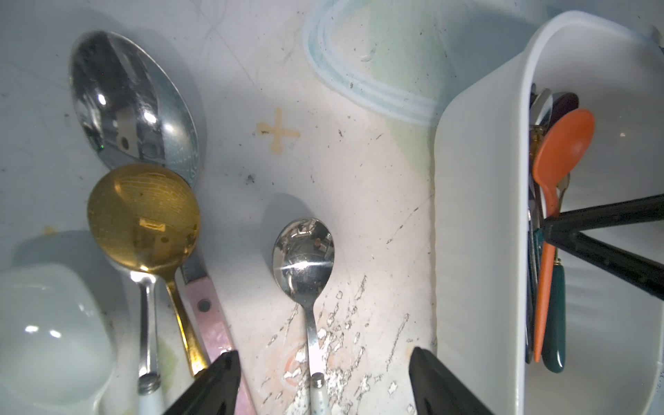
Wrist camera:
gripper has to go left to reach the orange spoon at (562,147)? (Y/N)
N
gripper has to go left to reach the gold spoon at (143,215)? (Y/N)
Y
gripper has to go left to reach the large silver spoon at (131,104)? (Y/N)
Y
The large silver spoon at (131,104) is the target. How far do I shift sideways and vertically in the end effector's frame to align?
Move the gripper 7.5 centimetres left and 8.4 centimetres up.
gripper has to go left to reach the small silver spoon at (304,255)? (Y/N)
Y
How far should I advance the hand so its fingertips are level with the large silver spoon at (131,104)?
3.6 centimetres or so.
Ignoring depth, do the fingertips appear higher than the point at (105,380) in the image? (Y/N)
Y.
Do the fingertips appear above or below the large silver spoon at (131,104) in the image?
The fingertips appear below the large silver spoon at (131,104) in the image.
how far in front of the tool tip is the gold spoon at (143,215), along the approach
Approximately 2.6 centimetres.
